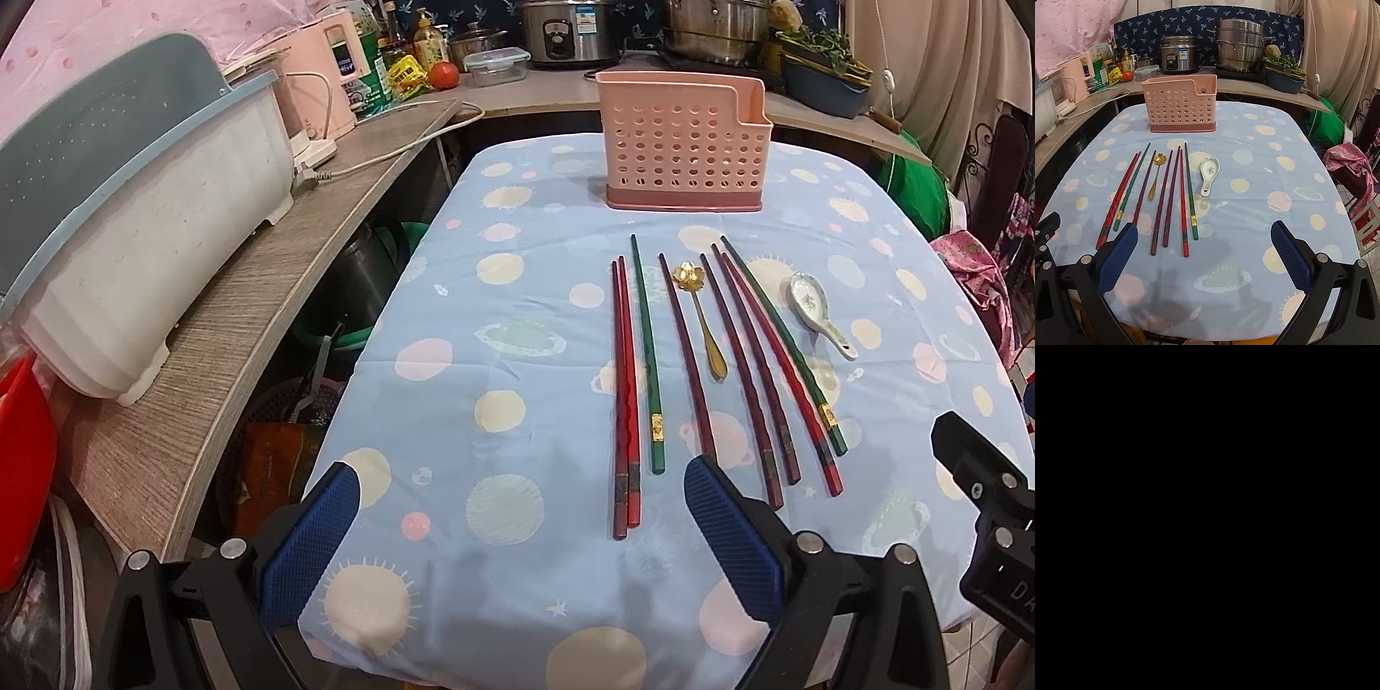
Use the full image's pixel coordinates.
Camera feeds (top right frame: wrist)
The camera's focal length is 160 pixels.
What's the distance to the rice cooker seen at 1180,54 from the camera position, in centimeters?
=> Looks like 76.9 centimeters.
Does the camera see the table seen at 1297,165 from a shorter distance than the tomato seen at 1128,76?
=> Yes
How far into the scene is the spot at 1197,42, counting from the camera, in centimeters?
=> I'd say 79.7 centimeters.
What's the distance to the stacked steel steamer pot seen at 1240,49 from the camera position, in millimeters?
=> About 665 millimeters.
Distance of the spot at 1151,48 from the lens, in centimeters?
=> The depth is 96.6 centimeters.
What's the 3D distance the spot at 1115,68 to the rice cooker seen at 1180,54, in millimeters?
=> approx 458 millimeters
